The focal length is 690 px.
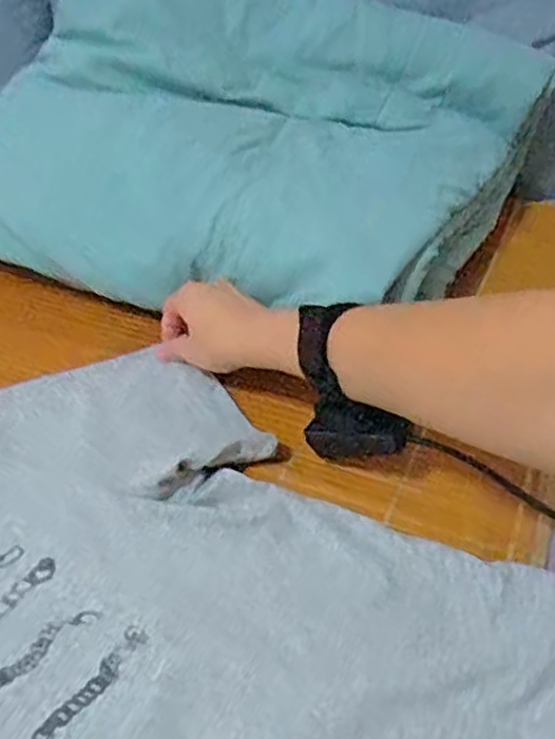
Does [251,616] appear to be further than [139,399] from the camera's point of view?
No

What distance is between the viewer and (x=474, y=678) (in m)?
0.369

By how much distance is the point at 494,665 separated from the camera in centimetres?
37.2

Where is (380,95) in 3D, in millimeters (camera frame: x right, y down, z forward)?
(105, -279, 700)

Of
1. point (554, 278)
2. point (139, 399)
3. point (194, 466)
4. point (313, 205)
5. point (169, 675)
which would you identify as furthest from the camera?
point (554, 278)

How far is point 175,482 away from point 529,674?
24.5 centimetres

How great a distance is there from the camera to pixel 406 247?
57.2 centimetres

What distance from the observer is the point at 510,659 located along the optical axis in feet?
1.219

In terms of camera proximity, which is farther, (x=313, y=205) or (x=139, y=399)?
(x=313, y=205)

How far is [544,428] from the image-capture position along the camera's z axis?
317 millimetres

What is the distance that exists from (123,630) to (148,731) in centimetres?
5.8

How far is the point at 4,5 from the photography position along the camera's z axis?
3.316 ft

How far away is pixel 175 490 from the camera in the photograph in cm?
46.9

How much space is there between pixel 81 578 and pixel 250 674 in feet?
0.399

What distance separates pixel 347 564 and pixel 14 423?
28.5cm

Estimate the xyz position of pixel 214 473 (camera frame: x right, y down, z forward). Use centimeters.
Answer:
(-4.3, 7.2, 47.6)

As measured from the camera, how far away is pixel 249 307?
1.757 ft

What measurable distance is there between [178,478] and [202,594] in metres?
0.086

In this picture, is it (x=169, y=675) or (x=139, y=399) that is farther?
(x=139, y=399)

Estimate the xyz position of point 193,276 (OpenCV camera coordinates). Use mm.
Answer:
(-72, -80, 595)

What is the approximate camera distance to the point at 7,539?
457mm

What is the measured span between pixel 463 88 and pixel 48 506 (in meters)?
0.560

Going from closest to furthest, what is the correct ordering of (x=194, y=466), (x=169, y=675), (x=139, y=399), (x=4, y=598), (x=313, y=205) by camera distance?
1. (x=169, y=675)
2. (x=4, y=598)
3. (x=194, y=466)
4. (x=139, y=399)
5. (x=313, y=205)
